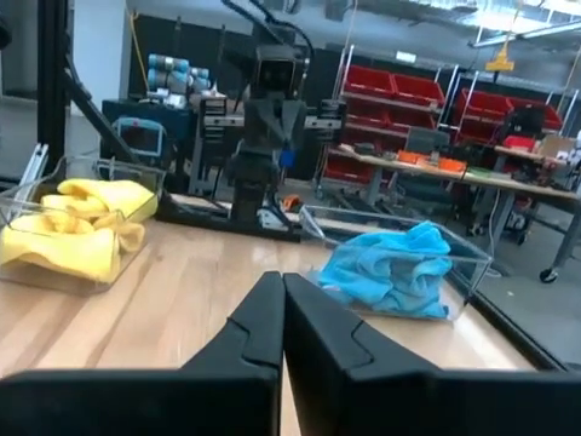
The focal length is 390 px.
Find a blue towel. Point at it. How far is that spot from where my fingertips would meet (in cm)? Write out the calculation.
Where the fingertips would meet: pixel (285, 285), depth ~ 10.9 cm
Blue towel: pixel (385, 270), depth ~ 51.9 cm
Forward = object depth - fingertip depth = 51.9 - 10.9 = 41.0 cm
Right of the fingertips ~ 17.2 cm
Down from the fingertips ~ 5.0 cm
Distance = sqrt(forward**2 + right**2 + down**2) = sqrt(41.0**2 + 17.2**2 + 5.0**2) = 44.7 cm
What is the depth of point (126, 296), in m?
0.463
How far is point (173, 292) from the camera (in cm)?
49.0
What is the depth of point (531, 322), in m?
2.370
